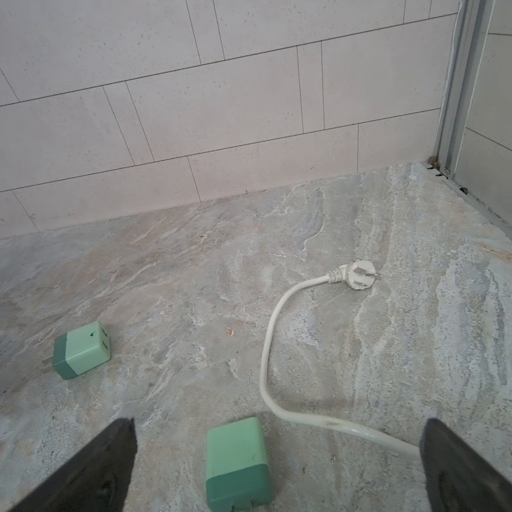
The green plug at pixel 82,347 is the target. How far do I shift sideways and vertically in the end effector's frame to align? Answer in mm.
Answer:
183mm left, 114mm down
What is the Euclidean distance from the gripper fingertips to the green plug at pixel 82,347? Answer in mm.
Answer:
276mm
